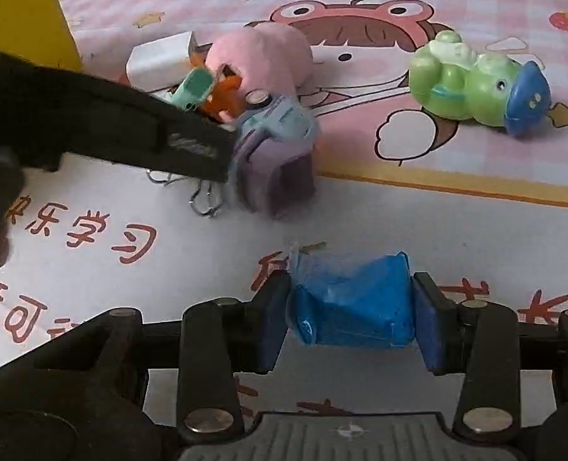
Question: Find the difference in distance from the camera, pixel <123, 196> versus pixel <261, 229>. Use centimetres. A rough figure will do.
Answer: 4cm

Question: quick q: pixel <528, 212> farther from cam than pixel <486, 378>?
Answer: yes

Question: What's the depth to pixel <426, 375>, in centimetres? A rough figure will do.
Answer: 17cm

